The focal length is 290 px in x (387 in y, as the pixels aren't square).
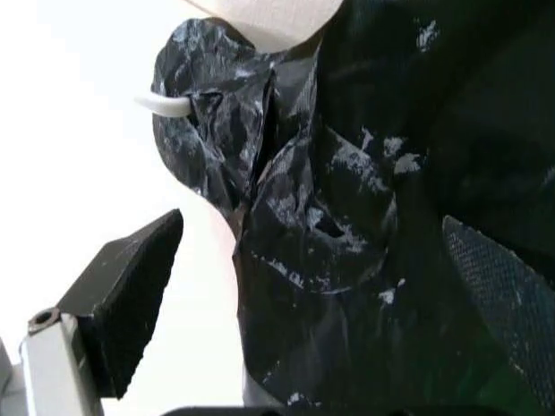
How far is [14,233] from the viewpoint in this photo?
0.991ft

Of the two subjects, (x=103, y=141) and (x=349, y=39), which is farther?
(x=103, y=141)

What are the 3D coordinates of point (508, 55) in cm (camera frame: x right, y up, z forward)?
(7.5, 3.7, 9.3)

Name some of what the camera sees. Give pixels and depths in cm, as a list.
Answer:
- white hook (165, 104): 13.2 cm

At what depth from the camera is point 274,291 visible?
141 mm

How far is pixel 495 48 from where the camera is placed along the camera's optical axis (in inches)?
3.65

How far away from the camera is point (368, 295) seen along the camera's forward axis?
132mm

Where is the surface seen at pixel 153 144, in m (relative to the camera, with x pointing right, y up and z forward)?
(-0.084, 0.032, 0.195)

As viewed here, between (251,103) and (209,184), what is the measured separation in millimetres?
40

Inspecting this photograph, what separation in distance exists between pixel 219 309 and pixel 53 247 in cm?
18.7

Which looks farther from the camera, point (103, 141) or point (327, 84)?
point (103, 141)

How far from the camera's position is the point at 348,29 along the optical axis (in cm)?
10.0

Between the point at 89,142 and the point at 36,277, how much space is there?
0.657ft

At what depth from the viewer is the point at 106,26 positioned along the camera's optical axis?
170 millimetres

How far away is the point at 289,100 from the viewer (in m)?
0.114

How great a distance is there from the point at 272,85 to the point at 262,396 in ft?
0.403

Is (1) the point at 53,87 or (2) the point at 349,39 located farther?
(1) the point at 53,87

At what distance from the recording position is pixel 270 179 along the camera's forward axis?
0.121 meters
